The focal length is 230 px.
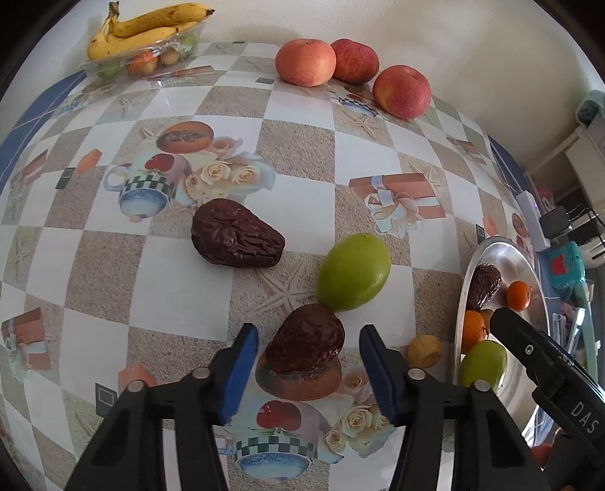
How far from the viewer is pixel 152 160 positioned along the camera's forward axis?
0.152 m

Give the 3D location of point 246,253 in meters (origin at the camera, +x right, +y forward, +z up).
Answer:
(-0.030, 0.123, -0.004)

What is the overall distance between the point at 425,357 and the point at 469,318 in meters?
0.050

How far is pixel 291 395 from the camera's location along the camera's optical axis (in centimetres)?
11.5

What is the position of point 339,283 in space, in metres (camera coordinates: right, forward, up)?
(0.020, 0.122, -0.020)

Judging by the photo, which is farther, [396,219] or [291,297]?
[396,219]

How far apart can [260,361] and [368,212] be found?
0.132m

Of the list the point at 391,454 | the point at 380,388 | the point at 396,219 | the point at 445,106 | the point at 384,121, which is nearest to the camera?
the point at 380,388

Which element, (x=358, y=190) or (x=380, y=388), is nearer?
(x=380, y=388)

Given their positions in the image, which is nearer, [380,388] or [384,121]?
[380,388]

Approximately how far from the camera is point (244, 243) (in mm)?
122

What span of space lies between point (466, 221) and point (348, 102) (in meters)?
0.189

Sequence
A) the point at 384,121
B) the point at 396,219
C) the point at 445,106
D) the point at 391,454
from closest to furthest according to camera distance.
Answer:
the point at 391,454 < the point at 396,219 < the point at 384,121 < the point at 445,106

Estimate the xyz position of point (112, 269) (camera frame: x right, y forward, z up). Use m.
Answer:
(-0.127, 0.118, -0.012)

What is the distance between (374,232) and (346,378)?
107mm

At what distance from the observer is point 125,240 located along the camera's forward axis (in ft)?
0.417

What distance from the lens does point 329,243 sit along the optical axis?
0.160 meters

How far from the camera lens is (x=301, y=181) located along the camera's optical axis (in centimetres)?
17.2

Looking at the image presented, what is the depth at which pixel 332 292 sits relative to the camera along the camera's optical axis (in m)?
0.124

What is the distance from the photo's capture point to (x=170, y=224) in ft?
0.458

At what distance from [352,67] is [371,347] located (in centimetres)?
32.0

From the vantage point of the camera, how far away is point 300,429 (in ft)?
0.350
